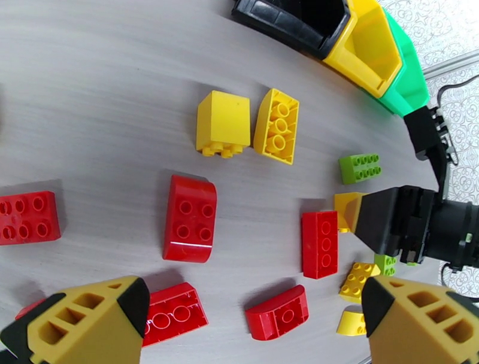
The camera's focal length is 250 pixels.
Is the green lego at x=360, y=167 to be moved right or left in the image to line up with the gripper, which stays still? left
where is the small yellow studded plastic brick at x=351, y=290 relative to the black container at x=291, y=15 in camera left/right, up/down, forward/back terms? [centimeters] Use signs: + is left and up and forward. (-7.7, -29.7, +3.8)
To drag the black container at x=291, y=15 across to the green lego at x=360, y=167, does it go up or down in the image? down
